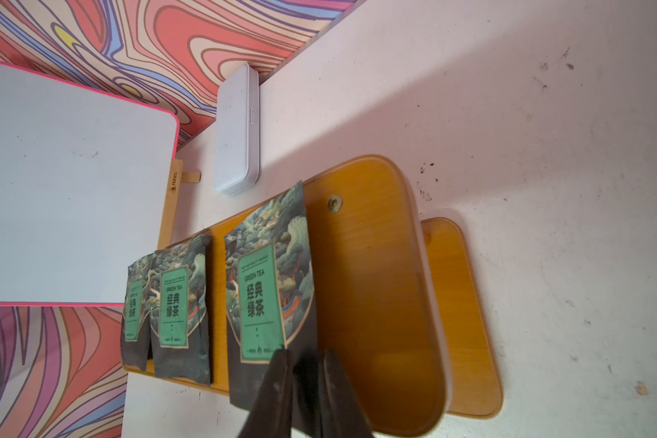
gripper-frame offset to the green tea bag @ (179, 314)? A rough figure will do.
Left by 9 cm, then down by 4 cm, then forward by 6 cm
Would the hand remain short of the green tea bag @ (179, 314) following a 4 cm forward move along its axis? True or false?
True
